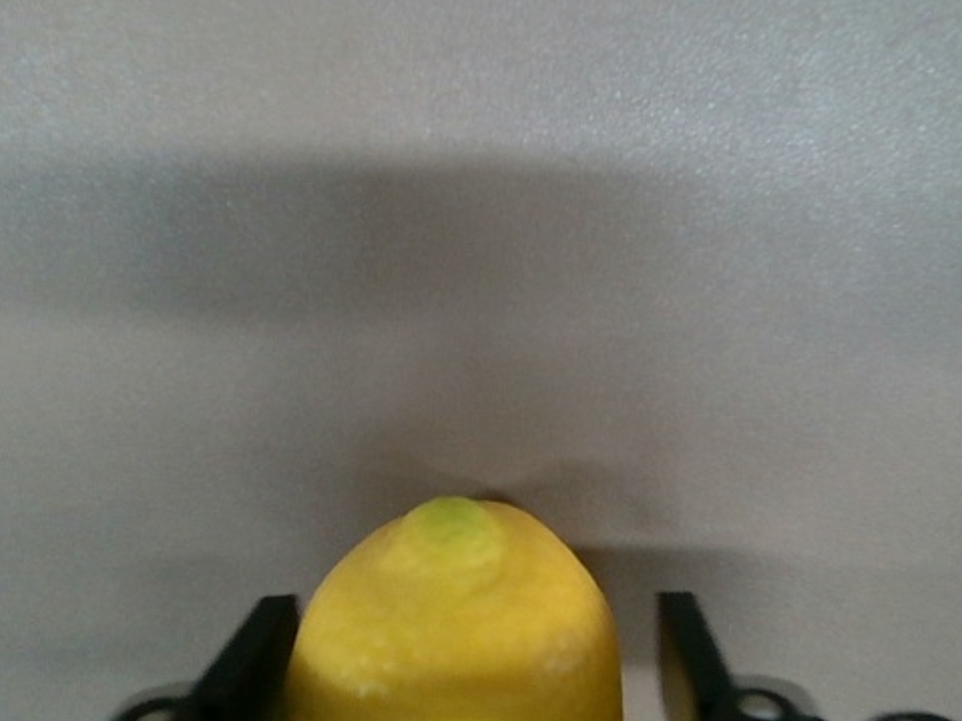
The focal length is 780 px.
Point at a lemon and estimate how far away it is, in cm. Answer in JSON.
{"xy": [454, 691], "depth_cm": 12.0}
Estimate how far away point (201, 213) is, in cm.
15.8
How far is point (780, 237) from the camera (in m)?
0.152
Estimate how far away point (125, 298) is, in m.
0.162
